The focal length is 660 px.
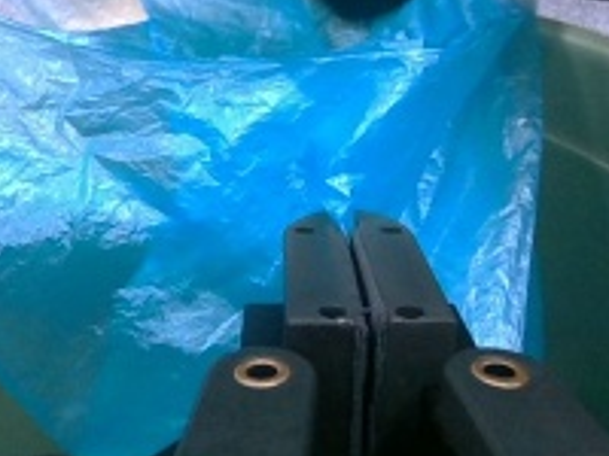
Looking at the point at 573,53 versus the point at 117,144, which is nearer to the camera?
the point at 117,144

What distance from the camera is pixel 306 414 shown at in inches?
2.53

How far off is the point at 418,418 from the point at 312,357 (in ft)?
0.050

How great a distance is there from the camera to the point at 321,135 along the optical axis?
0.136m

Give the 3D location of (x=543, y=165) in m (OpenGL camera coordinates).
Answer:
(0.070, 0.018, -0.198)

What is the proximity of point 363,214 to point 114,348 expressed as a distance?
0.179 feet

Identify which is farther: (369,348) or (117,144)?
(117,144)

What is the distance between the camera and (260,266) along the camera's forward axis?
0.417ft

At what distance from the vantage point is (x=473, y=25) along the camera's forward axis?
0.547 ft

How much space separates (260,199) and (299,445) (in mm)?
75

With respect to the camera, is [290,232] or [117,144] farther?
[117,144]

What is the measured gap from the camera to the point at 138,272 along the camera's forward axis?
0.123 metres

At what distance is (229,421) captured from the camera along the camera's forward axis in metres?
0.063

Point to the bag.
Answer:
(92, 186)

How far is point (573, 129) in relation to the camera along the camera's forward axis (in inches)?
7.37

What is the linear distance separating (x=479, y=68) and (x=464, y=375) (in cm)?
10.5

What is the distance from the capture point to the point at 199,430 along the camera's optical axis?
0.061 meters

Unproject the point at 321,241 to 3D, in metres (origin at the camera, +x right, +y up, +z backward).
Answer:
(0.002, -0.002, -0.101)
